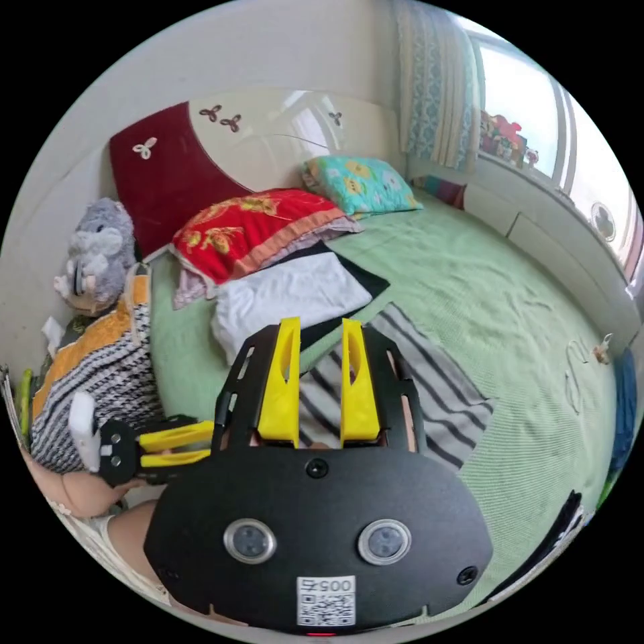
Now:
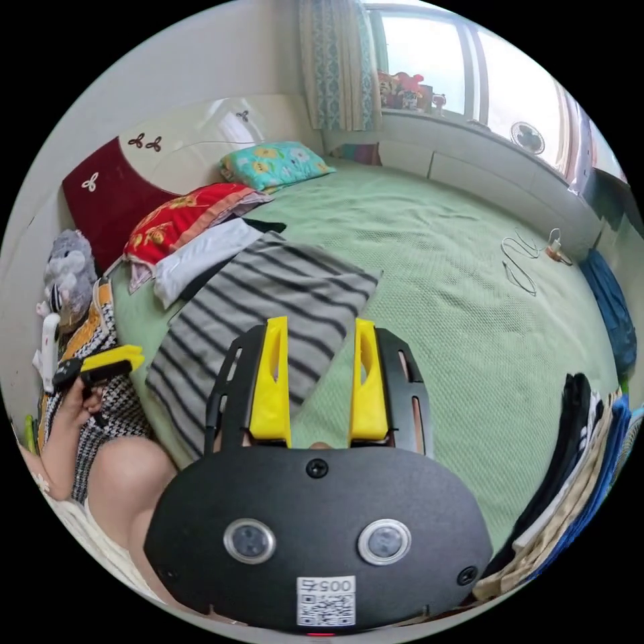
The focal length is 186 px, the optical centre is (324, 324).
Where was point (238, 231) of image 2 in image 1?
[333, 276]
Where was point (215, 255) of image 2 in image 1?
[308, 309]
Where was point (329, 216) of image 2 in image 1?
[435, 284]
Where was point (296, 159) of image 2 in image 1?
[388, 186]
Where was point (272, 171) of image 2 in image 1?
[364, 194]
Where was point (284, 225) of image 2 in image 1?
[387, 283]
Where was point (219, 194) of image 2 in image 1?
[304, 208]
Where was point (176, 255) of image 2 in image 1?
[248, 285]
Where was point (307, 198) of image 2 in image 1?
[402, 242]
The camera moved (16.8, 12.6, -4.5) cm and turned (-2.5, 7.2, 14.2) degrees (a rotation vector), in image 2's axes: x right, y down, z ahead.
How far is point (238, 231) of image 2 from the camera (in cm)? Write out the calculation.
Same point in image 1: (333, 276)
Lens distortion: too large to triangulate
Depth by eye ≈ 41.7 cm
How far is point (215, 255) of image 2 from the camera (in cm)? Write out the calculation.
Same point in image 1: (308, 309)
Lens distortion: too large to triangulate
Depth by eye ≈ 35.6 cm
